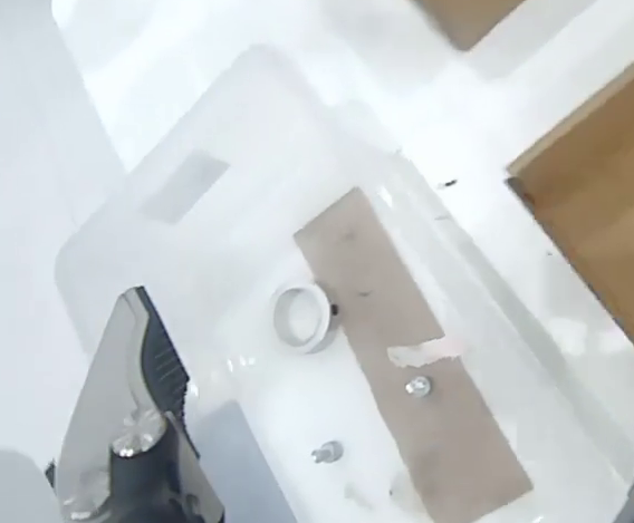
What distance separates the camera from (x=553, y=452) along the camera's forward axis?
27.4 cm

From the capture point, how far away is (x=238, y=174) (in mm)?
362

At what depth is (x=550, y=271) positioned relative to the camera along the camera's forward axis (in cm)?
28.9

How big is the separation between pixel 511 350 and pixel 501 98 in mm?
156

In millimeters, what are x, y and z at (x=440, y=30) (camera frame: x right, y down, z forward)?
(85, -155, 348)

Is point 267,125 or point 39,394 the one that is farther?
point 39,394

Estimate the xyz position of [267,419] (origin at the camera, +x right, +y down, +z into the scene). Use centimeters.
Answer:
(-2.9, 10.6, 36.6)

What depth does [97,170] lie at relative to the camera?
1616mm

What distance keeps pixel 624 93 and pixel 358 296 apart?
0.193 m

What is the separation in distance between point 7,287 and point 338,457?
165.3cm

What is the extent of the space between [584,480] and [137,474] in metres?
0.261

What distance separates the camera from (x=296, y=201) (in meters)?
0.382

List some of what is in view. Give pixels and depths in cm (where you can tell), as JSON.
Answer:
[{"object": "clear tray", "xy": [180, 185]}, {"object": "cardboard strip", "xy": [460, 439], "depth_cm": 30.0}]

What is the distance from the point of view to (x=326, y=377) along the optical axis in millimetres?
350

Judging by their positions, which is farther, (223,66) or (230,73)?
(223,66)

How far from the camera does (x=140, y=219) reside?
351 millimetres

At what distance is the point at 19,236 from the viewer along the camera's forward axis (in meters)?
1.716

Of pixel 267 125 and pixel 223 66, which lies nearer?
pixel 267 125
